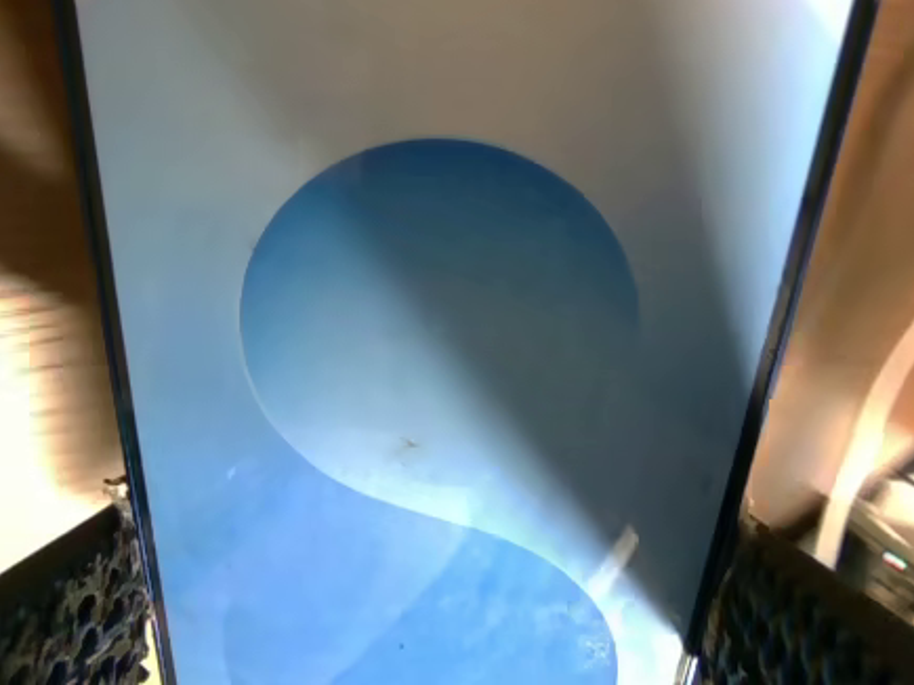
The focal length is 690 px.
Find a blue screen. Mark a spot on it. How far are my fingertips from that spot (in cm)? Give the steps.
Where the fingertips would meet: pixel (431, 549), depth: about 9.5 cm
Blue screen: pixel (433, 349), depth: about 7.5 cm
Forward = object depth - fingertip depth = 7.5 - 9.5 = -2.0 cm
Right of the fingertips: about 0.1 cm
Down from the fingertips: about -2.9 cm
Straight-line distance = sqrt(forward^2 + right^2 + down^2) = sqrt((-2.0)^2 + 0.1^2 + (-2.9)^2) = 3.5 cm
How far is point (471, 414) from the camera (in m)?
0.078
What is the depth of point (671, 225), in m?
0.070
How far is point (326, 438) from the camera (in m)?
0.079
